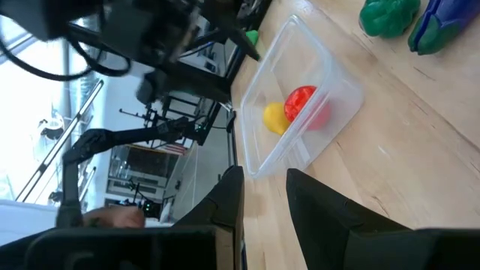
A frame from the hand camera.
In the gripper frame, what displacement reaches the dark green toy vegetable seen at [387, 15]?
right by 121 millimetres, up by 82 millimetres and forward by 141 millimetres
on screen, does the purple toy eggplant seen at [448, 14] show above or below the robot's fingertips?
above
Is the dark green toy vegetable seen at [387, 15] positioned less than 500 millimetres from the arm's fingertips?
yes
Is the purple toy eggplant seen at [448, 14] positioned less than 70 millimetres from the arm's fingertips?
no
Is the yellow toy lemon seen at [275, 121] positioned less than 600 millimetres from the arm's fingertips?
yes
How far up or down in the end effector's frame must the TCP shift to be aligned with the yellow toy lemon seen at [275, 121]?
down by 48 millimetres
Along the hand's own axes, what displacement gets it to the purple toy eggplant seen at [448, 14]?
right by 140 millimetres, up by 77 millimetres and forward by 96 millimetres
